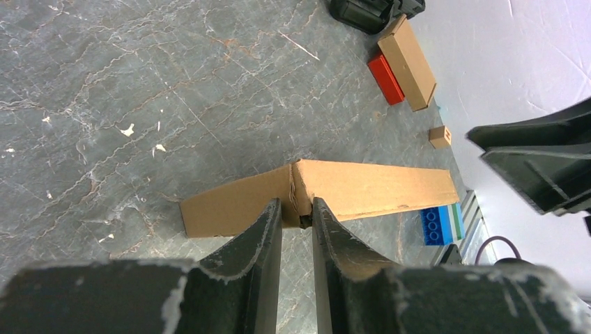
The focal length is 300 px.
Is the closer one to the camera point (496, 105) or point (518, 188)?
point (518, 188)

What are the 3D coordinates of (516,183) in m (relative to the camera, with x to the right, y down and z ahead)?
(0.195, 0.014, 0.269)

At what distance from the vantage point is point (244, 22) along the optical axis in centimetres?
31.5

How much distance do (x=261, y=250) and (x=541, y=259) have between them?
32.96 inches

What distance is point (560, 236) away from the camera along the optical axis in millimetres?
638

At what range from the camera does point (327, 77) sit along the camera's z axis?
39.5 centimetres

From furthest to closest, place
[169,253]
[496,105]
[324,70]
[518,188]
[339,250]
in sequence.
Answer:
1. [496,105]
2. [324,70]
3. [518,188]
4. [169,253]
5. [339,250]

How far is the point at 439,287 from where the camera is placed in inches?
1.25

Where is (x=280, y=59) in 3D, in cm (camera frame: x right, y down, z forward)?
(-2.2, -12.3, 34.1)

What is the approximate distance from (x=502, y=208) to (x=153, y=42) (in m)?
0.767

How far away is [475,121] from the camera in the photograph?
0.653m

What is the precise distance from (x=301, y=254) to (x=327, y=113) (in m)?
0.177

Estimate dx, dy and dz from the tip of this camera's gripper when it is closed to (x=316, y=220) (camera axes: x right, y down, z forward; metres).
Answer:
(0.008, 0.001, -0.035)

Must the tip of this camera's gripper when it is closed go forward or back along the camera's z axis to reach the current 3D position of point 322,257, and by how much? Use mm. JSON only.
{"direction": "back", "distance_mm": 63}

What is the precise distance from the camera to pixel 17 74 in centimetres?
18.3

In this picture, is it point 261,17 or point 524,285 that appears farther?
point 261,17

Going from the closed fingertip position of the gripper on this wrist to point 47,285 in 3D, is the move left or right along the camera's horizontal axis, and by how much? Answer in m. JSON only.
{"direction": "left", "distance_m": 0.025}

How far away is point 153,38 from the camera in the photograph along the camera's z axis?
245 mm

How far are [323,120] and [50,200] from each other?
276 millimetres

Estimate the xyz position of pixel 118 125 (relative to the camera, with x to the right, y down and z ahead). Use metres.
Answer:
(-0.131, -0.031, 0.216)

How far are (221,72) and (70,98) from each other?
0.124 m

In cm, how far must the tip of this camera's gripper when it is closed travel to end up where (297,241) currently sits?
17.3

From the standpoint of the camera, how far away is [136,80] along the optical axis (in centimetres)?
23.0

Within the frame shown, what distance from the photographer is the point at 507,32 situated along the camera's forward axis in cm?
56.2

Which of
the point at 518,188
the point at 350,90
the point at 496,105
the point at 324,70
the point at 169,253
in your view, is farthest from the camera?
the point at 496,105

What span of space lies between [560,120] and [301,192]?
27.9 centimetres

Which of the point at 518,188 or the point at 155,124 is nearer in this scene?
the point at 155,124
